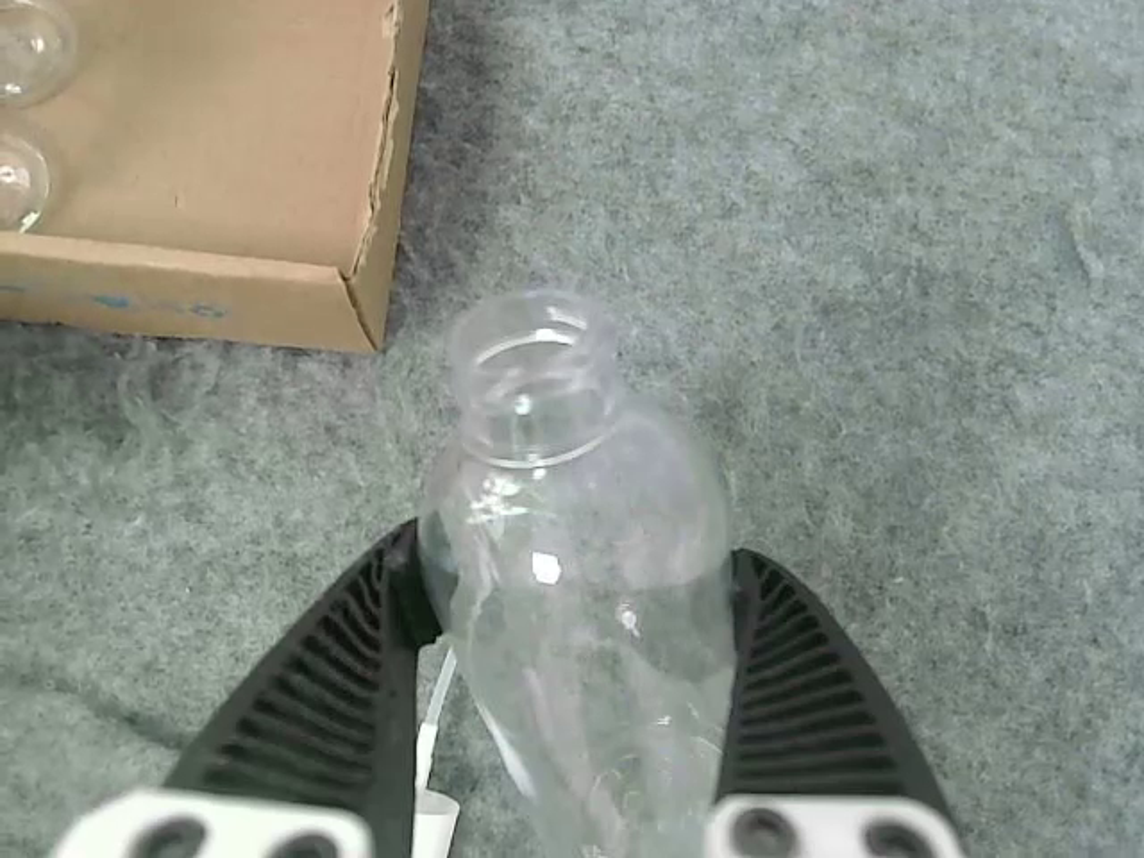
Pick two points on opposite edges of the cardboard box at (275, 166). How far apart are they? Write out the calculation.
Physical size ≈ 10.9 cm
Opposite edges: (47, 148), (405, 177)
Size in the image = sqrt((405 - 47)^2 + (177 - 148)^2) = 359 px
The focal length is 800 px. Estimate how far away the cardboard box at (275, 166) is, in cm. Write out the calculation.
Distance from the camera = focal length * physical size / size in the image = 800 * 10.9 / 359 = 24.3 cm
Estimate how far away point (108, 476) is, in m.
0.220
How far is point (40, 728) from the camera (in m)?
0.202
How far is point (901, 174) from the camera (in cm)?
26.6
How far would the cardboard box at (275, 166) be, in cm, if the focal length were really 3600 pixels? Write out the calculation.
Distance from the camera = focal length * physical size / size in the image = 3600 * 10.9 / 359 = 109.3 cm
